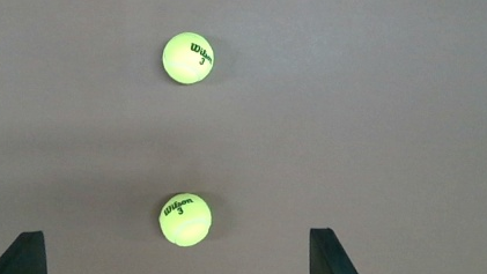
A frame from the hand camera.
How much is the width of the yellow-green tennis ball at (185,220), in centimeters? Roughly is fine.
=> It's about 7 cm across.
